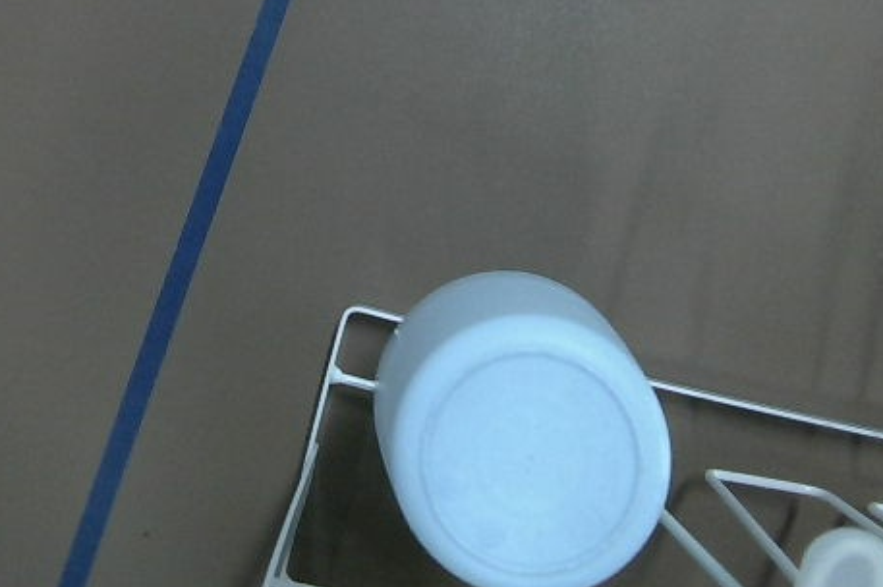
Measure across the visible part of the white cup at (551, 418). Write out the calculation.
Real size ≈ 5.7 cm
Edges: (397, 496), (642, 374)
Size in the image = sqrt((642 - 397)^2 + (496 - 374)^2) = 274 px
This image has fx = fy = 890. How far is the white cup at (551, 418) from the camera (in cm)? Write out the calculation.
Distance from the camera = focal length * real size / size in the image = 890 * 5.7 / 274 = 18.5 cm
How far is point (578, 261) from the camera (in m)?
0.34
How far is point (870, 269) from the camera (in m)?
0.34
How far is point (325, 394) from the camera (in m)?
0.34
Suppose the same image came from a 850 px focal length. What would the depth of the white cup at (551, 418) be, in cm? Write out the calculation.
Distance from the camera = focal length * real size / size in the image = 850 * 5.7 / 274 = 17.7 cm
